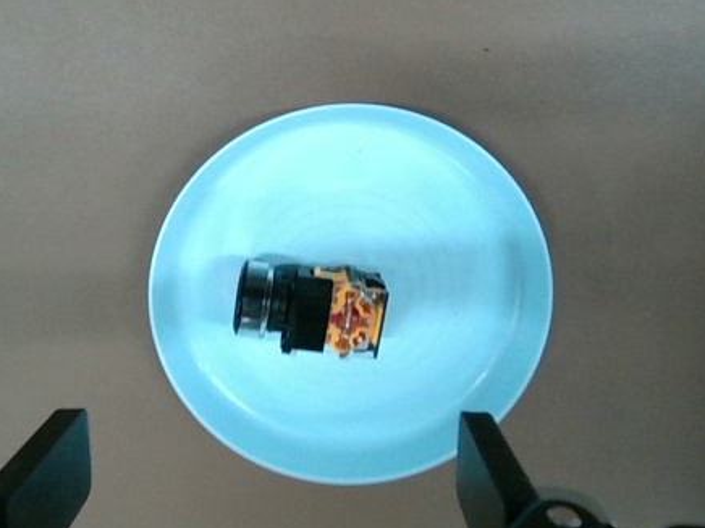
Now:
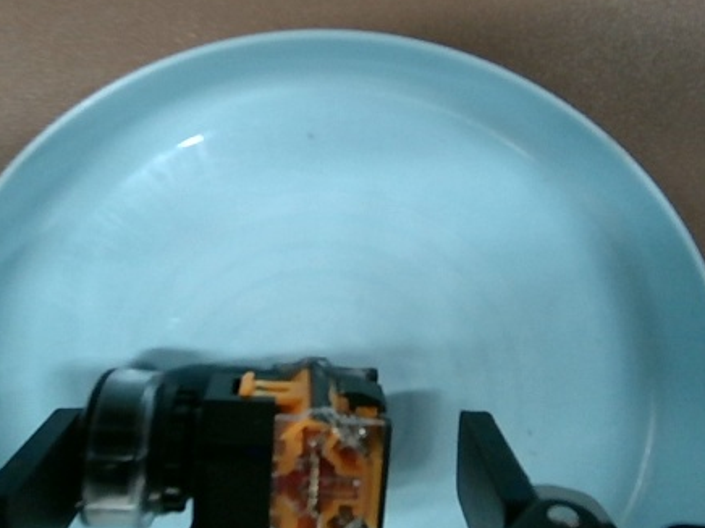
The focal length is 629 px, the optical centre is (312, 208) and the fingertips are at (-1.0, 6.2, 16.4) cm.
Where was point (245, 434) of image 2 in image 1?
[317, 293]
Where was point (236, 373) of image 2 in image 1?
[311, 267]
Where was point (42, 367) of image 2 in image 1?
[204, 258]
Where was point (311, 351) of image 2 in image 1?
[347, 260]
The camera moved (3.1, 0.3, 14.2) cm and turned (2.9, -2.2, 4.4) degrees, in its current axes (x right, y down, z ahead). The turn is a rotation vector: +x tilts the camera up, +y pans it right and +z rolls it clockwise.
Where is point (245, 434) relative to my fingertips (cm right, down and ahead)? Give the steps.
Match in image 1: (317, 293)
Lens distortion: small
With the camera's turn undone = (317, 293) rotated by (-2.9, 2.2, -4.4) degrees = (349, 324)
Disparity in y = 324 - 434 = -110 px
Pixels from centre = 324 - 208 = 116 px
Depth = (focal length * move down - pixels from centre * move ahead) / disparity = (629 * 0.3 - 116 * 14.2) / (-110) = (188.7 - 1647.2) / (-110) = -1458.5 / (-110) = 13.3 cm
Right of the camera = (x - centre x) * depth / focal length = (245 - 312) * 13.3 / 629 = -1.4 cm
Down from the camera = (y - centre y) * depth / focal length = (434 - 208) * 13.3 / 629 = 4.8 cm
Offset = (right, down, depth) - fingertips = (-1.4, 4.8, 13.3) - (-1.0, 6.2, 16.4) = (-0.4, -1.4, -3.1) cm
Between the fingers? maybe
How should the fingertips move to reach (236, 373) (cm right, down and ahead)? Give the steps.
Match in image 1: (311, 267)
Lens distortion: small
With the camera's turn undone = (311, 267) rotated by (-2.9, 2.2, -4.4) degrees = (341, 298)
Disparity in x = 341 - 236 = 105 px
Pixels from centre = 341 - 312 = 29 px
Depth = (focal length * move right - pixels from centre * move ahead) / disparity = (629 * 3.1 - 29 * 14.2) / 105 = (1949.9 - 411.8) / 105 = 1538.1 / 105 = 14.6 cm
Right of the camera = (x - centre x) * depth / focal length = (236 - 312) * 14.6 / 629 = -1.8 cm
Down from the camera = (y - centre y) * depth / focal length = (373 - 208) * 14.6 / 629 = 3.8 cm
Offset = (right, down, depth) - fingertips = (-1.8, 3.8, 14.6) - (-1.0, 6.2, 16.4) = (-0.8, -2.4, -1.8) cm
Between the fingers? no
